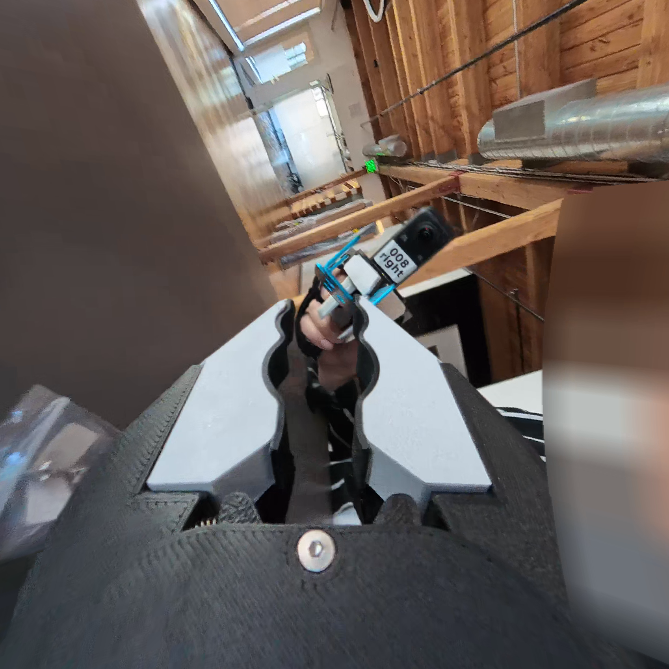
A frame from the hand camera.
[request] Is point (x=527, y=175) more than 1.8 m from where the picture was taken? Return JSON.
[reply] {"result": true}
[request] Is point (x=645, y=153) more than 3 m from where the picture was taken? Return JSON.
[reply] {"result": false}
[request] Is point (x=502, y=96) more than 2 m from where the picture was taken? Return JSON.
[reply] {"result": true}
